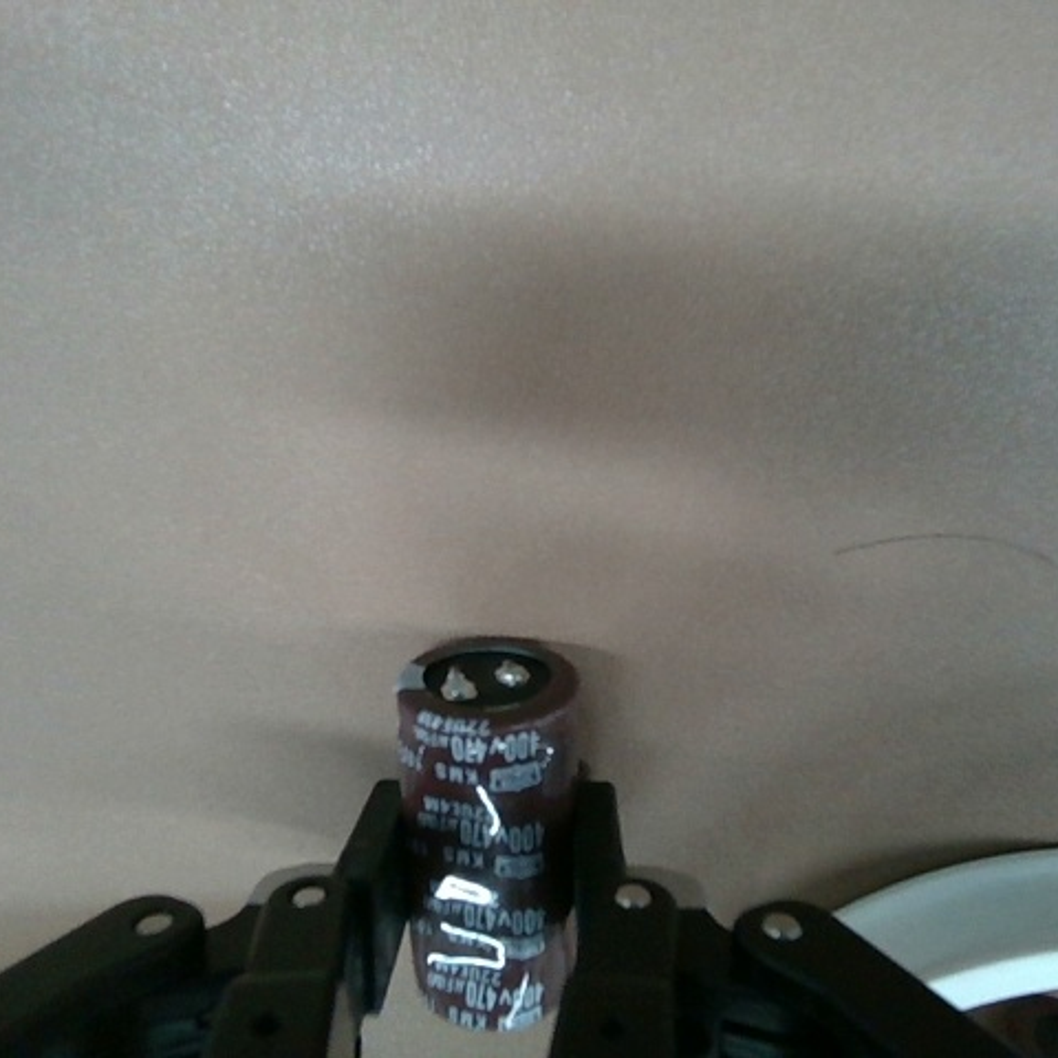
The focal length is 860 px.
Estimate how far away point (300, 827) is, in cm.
16.9
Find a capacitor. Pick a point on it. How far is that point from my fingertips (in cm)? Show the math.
Where the fingertips would meet: at (491, 861), depth ≈ 16.4 cm
Capacitor: at (483, 821), depth ≈ 13.4 cm
Ahead = object depth − fingertip depth = 13.4 − 16.4 = -3.0 cm
Right of the fingertips ≈ 0.1 cm
Down from the fingertips ≈ -1.8 cm
Total distance = √(ahead² + right² + down²) = √((-3.0)² + 0.1² + (-1.8)²) = 3.5 cm
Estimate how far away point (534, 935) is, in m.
0.140
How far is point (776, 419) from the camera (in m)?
0.139
